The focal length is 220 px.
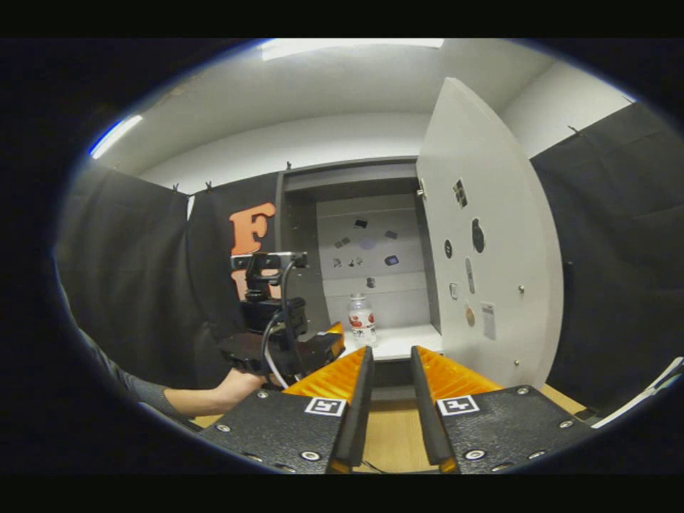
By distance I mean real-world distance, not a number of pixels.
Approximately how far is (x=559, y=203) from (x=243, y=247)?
5.691ft

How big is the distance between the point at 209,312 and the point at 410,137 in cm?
169.2

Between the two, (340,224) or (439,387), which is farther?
(340,224)

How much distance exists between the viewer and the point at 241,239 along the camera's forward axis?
3.472ft

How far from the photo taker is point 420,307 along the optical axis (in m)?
0.807

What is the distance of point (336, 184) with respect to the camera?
583 mm

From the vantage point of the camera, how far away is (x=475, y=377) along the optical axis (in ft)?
0.254

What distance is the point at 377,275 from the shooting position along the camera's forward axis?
839 mm

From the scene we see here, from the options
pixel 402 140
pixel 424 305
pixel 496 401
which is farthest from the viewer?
pixel 402 140

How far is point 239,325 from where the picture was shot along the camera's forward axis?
1056 mm

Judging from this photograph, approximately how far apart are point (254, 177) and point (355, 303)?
1.029m

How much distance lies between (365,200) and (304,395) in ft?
2.746

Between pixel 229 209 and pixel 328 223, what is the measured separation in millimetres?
658

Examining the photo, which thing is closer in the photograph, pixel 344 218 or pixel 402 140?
pixel 344 218

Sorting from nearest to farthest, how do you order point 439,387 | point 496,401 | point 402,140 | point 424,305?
point 496,401 < point 439,387 < point 424,305 < point 402,140

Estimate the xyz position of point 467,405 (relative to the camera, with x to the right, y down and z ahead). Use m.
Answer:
(0.044, 0.065, 0.052)

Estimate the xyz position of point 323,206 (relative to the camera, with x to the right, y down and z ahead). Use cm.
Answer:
(-8.1, -22.9, 86.3)

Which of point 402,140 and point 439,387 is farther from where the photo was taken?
point 402,140

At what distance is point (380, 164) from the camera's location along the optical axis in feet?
1.853

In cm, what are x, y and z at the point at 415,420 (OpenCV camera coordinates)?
(17.9, 53.9, 41.5)

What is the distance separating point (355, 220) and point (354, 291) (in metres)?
0.320

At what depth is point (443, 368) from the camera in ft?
0.320

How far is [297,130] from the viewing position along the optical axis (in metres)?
1.186
